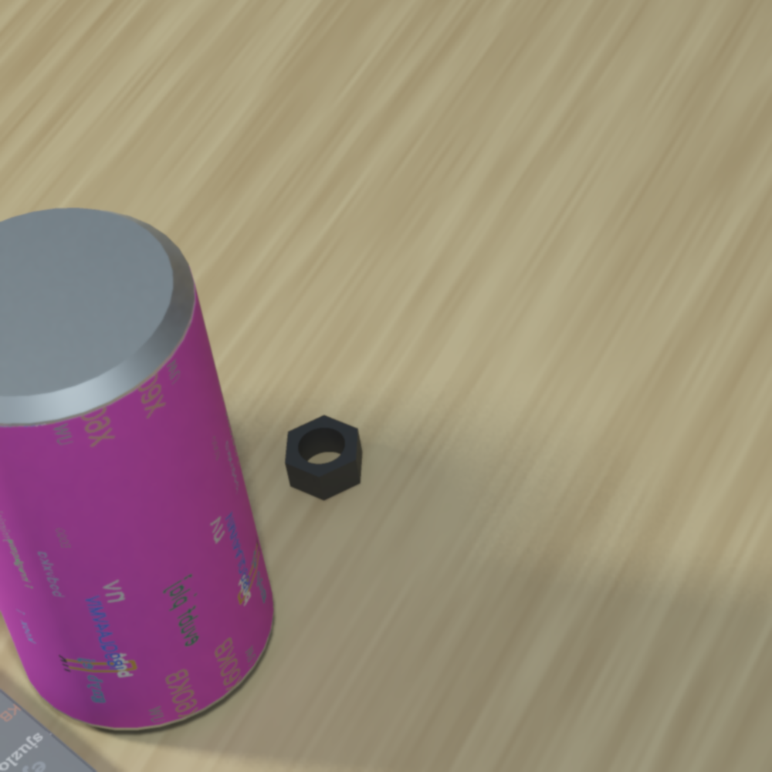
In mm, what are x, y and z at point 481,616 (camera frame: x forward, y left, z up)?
(570, -24, -58)

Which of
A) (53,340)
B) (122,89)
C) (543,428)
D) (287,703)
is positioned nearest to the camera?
(53,340)

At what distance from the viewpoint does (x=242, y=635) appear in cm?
55.1

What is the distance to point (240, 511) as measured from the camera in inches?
21.03

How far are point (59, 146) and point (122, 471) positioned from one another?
0.825 ft

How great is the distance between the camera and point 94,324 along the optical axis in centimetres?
48.3

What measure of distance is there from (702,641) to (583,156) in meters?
0.18

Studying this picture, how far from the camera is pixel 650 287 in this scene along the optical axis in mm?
642

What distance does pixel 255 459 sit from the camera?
2.018ft

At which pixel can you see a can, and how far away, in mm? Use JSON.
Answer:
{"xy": [119, 479], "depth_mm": 489}

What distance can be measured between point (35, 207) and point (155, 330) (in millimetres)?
230

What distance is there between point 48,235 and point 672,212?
0.741 feet

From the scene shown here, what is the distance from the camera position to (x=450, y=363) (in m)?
0.63

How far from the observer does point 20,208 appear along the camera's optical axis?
2.288 feet

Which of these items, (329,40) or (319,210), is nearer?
(319,210)

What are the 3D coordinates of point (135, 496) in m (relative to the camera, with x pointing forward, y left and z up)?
(0.495, 0.055, -0.024)

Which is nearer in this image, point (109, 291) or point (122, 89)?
point (109, 291)

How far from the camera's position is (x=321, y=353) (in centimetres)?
64.0
